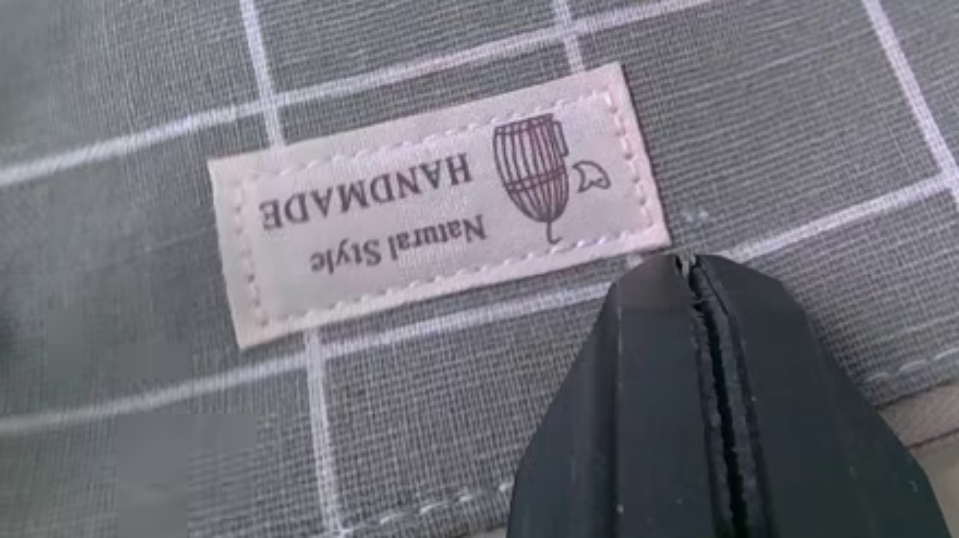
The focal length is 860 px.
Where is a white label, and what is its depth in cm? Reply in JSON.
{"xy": [432, 201], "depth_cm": 10.4}
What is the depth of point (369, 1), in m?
0.11
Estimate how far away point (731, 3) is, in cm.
10.9
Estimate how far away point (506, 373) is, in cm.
9.7
